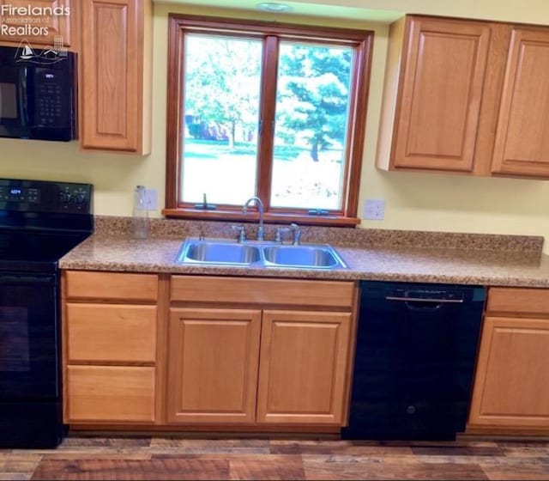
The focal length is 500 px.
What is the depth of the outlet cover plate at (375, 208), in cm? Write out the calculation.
Endpoints: (362, 209), (384, 209)
True size ~ 12.3 cm
Size in the image = 384 - 362 = 22 px
Depth = focal length * true size / size in the image = 500 * 12.3 / 22 = 279.5 cm
